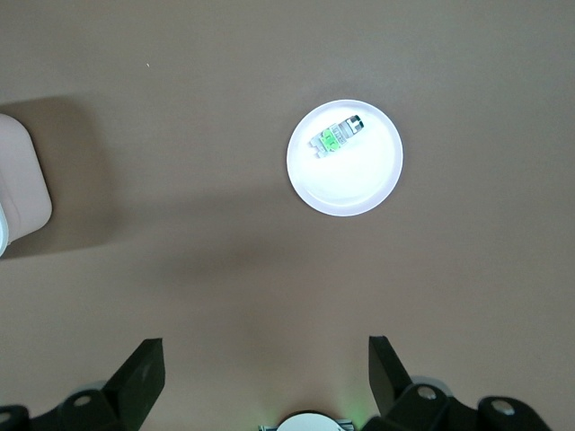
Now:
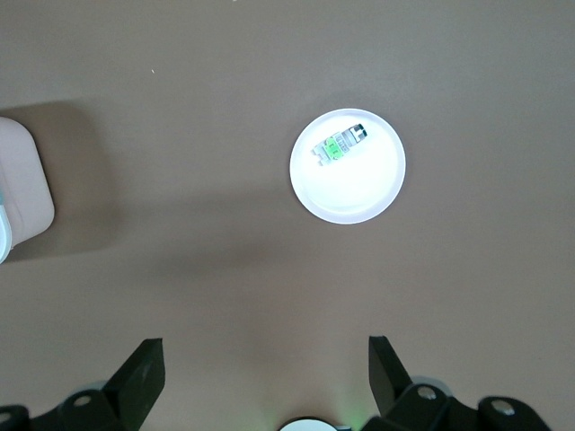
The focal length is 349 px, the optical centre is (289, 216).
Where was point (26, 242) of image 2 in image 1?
[23, 239]
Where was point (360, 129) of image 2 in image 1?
[357, 120]
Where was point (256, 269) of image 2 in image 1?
[255, 263]
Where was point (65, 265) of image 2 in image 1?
[63, 262]
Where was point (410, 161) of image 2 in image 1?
[407, 152]
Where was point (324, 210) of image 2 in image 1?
[323, 203]
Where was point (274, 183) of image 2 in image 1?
[271, 176]
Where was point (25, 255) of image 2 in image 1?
[23, 251]
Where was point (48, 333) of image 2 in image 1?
[47, 330]
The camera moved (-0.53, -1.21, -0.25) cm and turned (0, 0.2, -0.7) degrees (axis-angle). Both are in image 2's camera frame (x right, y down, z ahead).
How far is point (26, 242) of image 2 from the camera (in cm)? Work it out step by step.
Same point in image 1: (23, 239)
Lens distortion: small
Corrected for the turn = (23, 239) rotated by (0, -0.2, 0.7) degrees = (21, 236)
Shift in y = 236 - 242 = -6 px, too small to triangulate
Estimated depth: about 62.3 cm
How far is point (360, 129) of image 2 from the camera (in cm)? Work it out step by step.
Same point in image 1: (357, 120)
Lens distortion: small
Corrected for the turn = (357, 120) rotated by (0, -0.2, 0.7) degrees = (357, 121)
Shift in y = 121 - 129 = -8 px, too small to triangulate
Estimated depth: about 53.4 cm
